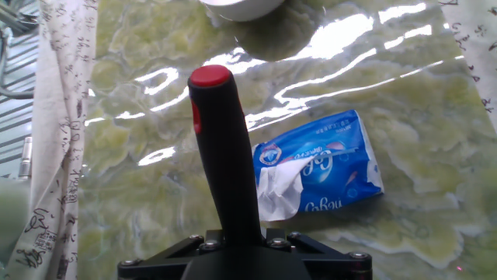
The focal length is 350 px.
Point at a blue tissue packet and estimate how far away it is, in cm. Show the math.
Location: (318, 168)
Edges: (296, 127), (325, 210)
Size in the image = √((325 - 296)² + (210 - 127)²) = 88 px
Actual size ≈ 10.7 cm
Depth = focal length × actual size / size in the image = 350 × 10.7 / 88 = 42.6 cm
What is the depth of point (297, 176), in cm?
39.8
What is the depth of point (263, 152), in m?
0.45
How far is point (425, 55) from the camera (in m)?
0.43
